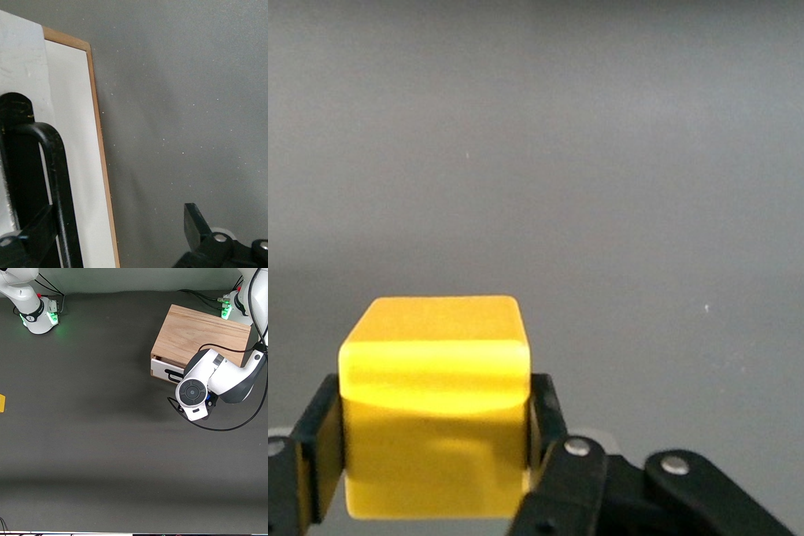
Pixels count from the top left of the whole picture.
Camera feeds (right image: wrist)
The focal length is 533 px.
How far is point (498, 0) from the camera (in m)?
0.535
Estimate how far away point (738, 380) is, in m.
0.594
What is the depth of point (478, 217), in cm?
58.3
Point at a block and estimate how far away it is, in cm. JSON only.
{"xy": [434, 405], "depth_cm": 14.0}
